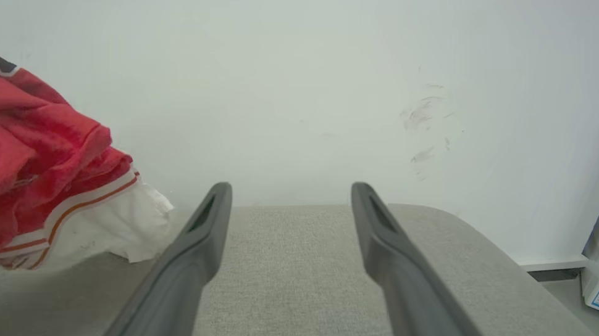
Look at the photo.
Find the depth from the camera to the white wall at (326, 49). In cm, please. About 55.3cm from the camera.
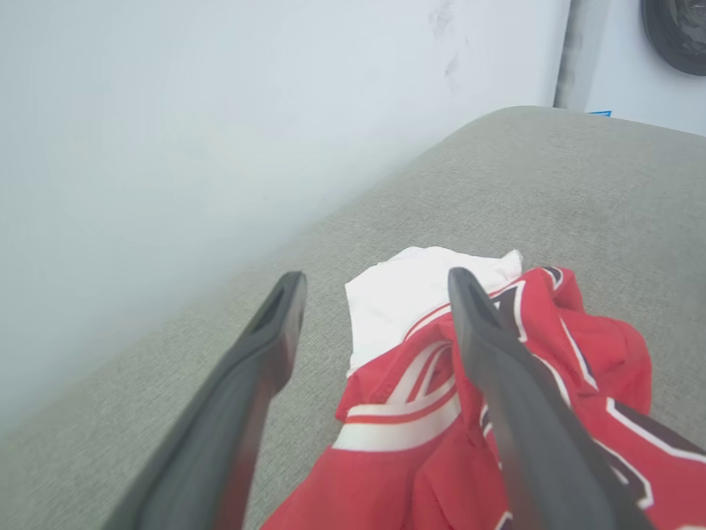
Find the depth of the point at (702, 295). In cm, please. About 23.9cm from the camera.
